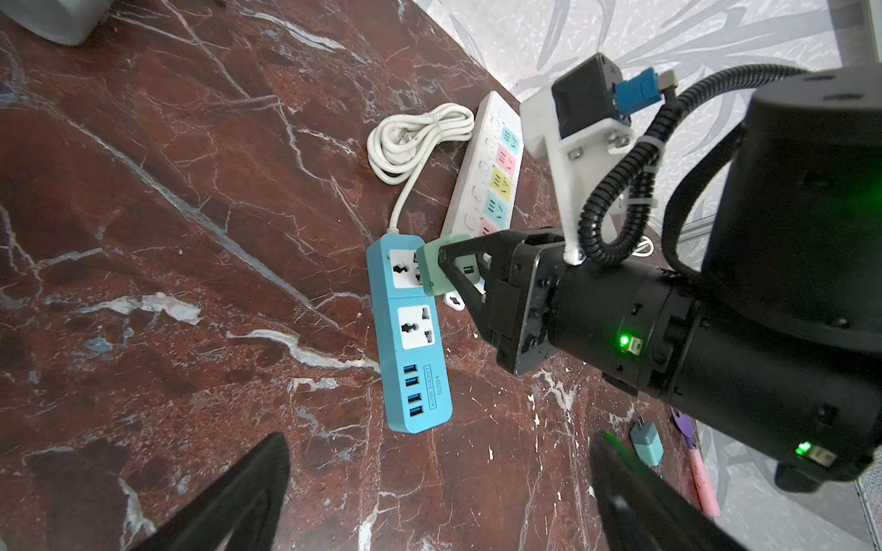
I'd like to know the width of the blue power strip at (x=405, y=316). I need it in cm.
Probably around 5.6 centimeters.
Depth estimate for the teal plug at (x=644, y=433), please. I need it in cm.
It's about 47.2 centimeters away.
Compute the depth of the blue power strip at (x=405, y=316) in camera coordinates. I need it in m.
Looks like 0.269 meters.
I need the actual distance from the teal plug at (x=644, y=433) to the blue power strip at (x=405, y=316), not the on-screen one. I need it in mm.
About 442 millimeters, straight-line.
